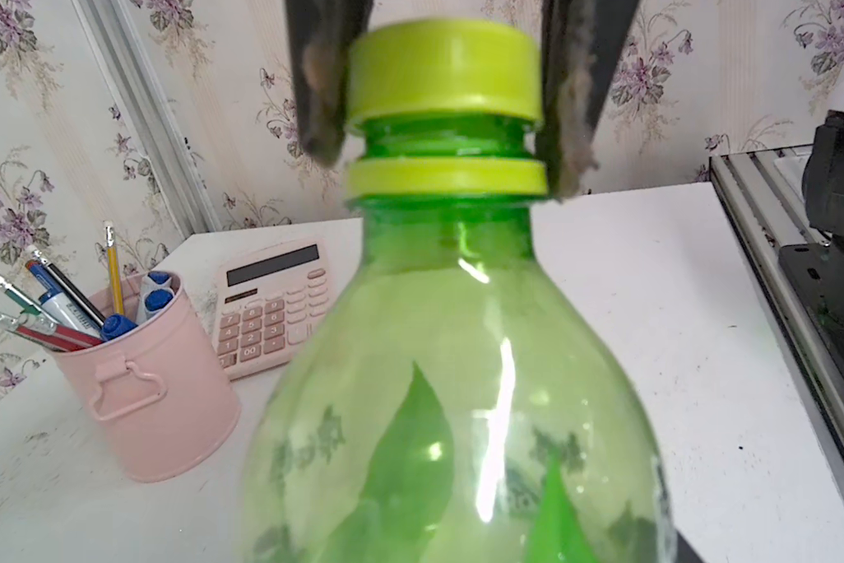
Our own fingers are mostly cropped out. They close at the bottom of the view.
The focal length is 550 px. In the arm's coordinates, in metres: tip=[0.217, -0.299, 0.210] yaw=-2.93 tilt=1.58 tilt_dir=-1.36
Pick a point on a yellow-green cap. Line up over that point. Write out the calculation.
Yellow-green cap: at (444, 75)
Spot straight below the gripper: (472, 549)
Error right in the image: about 0.011 m (measured parallel to the ground, though from here the point appears left of the landing spot)
Error up in the image: about 0.010 m
Image right, in the arm's axes = (cos(yaw), sin(yaw)) = (cos(-2.93), sin(-2.93)) = (-0.978, -0.210)
Image up, in the arm's axes = (-sin(yaw), cos(yaw)) = (0.210, -0.978)
Move = error right * image right + error up * image up = 0.011 * (-0.978, -0.210) + 0.010 * (0.210, -0.978) = (-0.009, -0.012) m
Goal = tip + move = (0.217, -0.299) + (-0.009, -0.012) = (0.208, -0.311) m
Distance to move = sqrt((-0.009)^2 + (-0.012)^2) = 0.015 m
Lined up already (within 0.02 m)? 0.015 < 0.02, so yes
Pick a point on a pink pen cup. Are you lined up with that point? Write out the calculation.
Pink pen cup: at (151, 382)
Spot straight below the gripper: (472, 549)
Error right in the image: about -0.244 m
Error up in the image: about 0.235 m
Image right, in the arm's axes = (cos(yaw), sin(yaw)) = (cos(-2.93), sin(-2.93)) = (-0.978, -0.210)
Image up, in the arm's axes = (-sin(yaw), cos(yaw)) = (0.210, -0.978)
Move = error right * image right + error up * image up = -0.244 * (-0.978, -0.210) + 0.235 * (0.210, -0.978) = (0.288, -0.179) m
Goal = tip + move = (0.217, -0.299) + (0.288, -0.179) = (0.505, -0.478) m
Distance to move = sqrt(0.288^2 + (-0.179)^2) = 0.339 m
Lined up (within 0.02 m)? 0.339 >= 0.02, so no
